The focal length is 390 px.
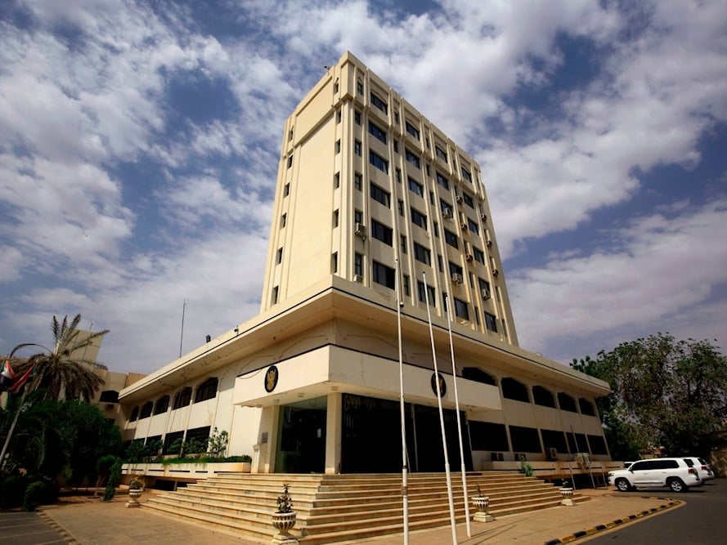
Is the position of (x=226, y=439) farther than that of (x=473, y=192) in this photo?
No

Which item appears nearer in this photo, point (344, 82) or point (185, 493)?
point (185, 493)

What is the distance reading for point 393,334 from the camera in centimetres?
1983

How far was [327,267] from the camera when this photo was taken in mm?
21780

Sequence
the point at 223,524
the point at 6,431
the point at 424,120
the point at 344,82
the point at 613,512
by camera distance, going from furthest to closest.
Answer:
the point at 424,120 > the point at 344,82 > the point at 6,431 > the point at 613,512 > the point at 223,524

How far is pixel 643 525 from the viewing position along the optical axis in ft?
37.6

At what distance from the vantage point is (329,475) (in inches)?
504

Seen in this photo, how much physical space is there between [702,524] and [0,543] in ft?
60.7

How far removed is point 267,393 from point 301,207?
13721mm

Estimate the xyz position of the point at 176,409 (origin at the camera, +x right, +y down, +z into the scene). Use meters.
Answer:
(-13.42, 9.81, 27.79)

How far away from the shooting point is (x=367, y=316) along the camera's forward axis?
17977 mm

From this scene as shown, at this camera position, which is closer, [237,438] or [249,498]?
[249,498]

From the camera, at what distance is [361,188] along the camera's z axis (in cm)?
2453

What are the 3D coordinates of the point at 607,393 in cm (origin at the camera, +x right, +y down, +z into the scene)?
(2182, 1080, 3544)

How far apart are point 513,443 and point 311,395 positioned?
15.0 metres

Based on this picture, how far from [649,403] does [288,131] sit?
40491mm

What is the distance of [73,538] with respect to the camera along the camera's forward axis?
409 inches

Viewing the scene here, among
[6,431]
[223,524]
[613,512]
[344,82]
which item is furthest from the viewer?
[344,82]

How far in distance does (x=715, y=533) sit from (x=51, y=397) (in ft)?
123

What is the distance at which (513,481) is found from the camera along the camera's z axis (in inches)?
711

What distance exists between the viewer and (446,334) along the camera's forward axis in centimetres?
2077

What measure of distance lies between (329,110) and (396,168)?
6.27 meters

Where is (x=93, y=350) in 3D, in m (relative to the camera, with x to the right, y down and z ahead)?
(-29.72, 8.51, 42.54)
